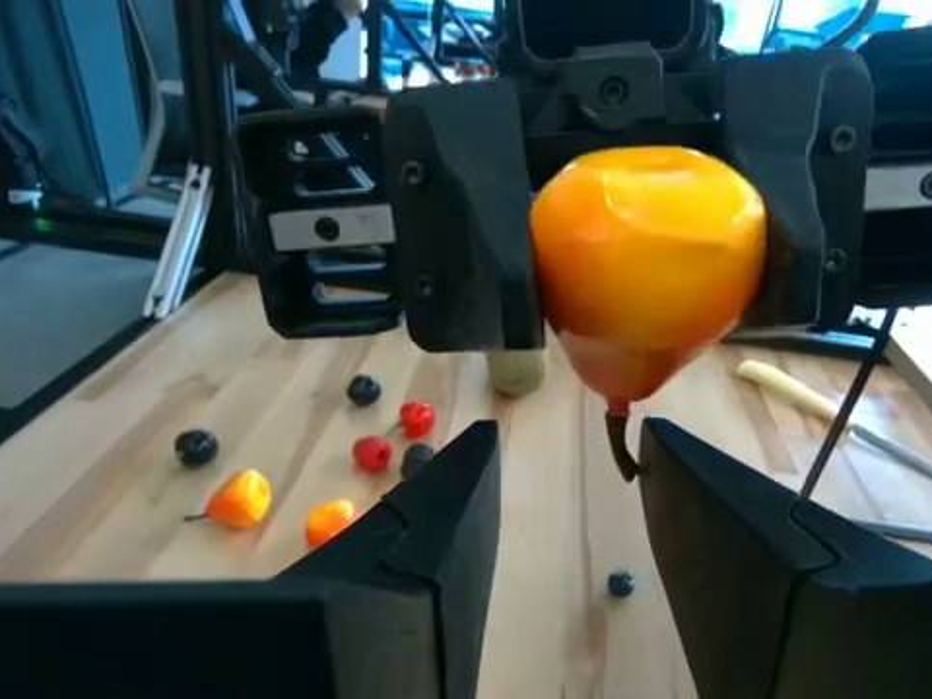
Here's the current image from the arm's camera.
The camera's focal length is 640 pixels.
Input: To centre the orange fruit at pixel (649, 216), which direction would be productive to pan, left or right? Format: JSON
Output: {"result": "right"}
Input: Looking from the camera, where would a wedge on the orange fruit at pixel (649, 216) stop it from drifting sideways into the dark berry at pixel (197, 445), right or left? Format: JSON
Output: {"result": "left"}
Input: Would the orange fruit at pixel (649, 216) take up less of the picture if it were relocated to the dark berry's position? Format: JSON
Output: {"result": "yes"}
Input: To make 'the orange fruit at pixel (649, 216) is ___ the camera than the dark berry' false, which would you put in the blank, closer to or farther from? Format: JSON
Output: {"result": "farther from"}
